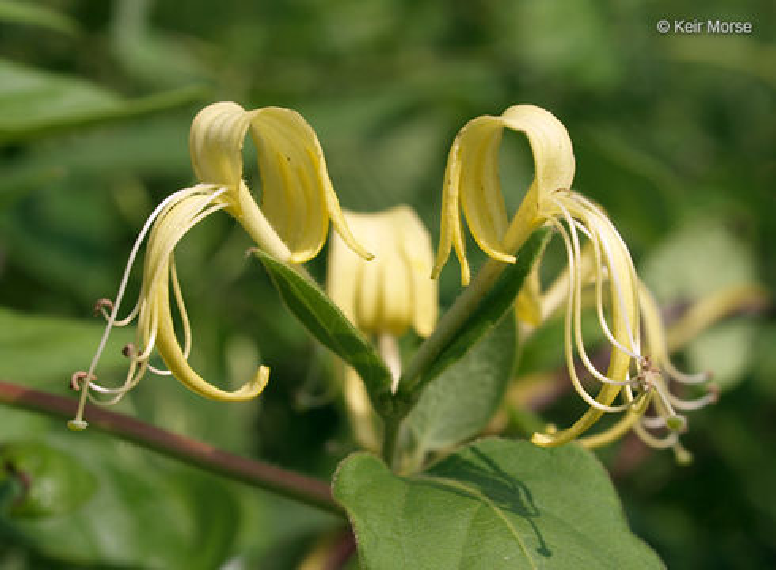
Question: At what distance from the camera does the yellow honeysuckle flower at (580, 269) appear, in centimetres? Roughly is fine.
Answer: 16 centimetres

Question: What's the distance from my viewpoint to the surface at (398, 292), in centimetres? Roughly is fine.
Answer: 19 centimetres

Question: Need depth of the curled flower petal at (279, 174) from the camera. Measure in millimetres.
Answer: 166 millimetres

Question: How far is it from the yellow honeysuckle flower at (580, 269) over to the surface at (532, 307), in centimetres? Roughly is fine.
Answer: 2 centimetres

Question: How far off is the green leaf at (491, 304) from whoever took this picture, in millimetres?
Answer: 160 millimetres

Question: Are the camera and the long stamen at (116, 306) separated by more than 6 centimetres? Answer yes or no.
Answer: Yes

